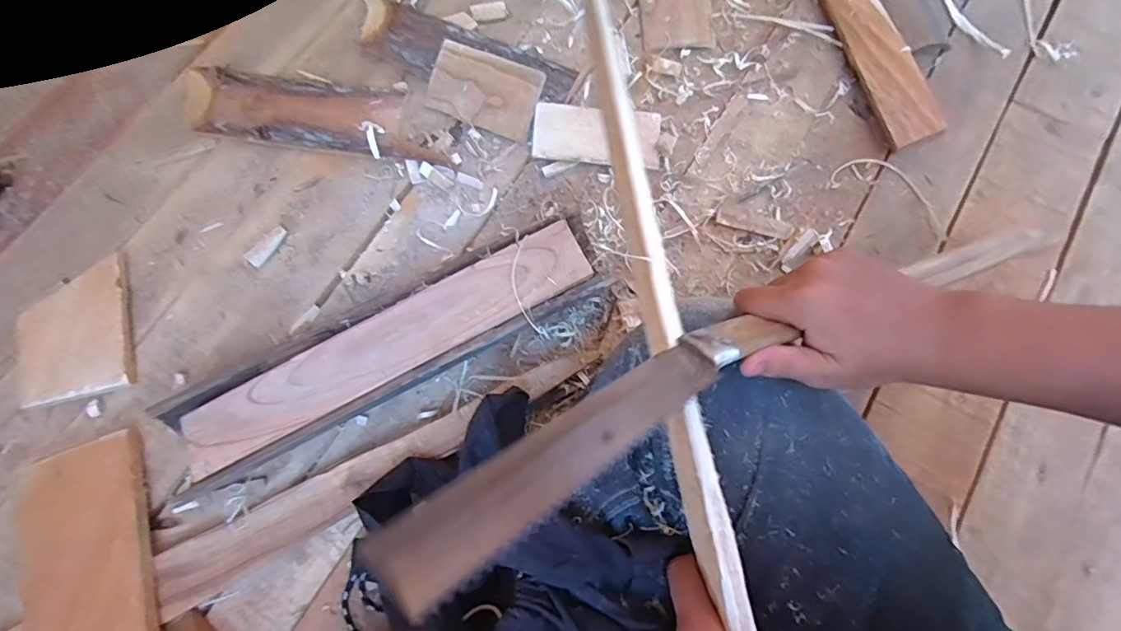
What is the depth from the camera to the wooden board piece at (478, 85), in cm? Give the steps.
Opposite edges: (431, 72), (535, 108)
Real size across the line of sight ≈ 12.1 cm
Size in the image = √((535 − 431)² + (108 − 72)²) = 110 px
Focal length ≈ 510 px
Distance = focal length × real size ÷ size in the image = 510 × 12.1 ÷ 110 = 56.1 cm
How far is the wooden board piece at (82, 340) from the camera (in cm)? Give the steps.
Opposite edges: (121, 254), (23, 408)
Real size across the line of sight ≈ 17.8 cm
Size in the image = √((121 − 23)² + (408 − 254)²) = 183 px
Distance = focal length × real size ÷ size in the image = 510 × 17.8 ÷ 183 = 49.6 cm
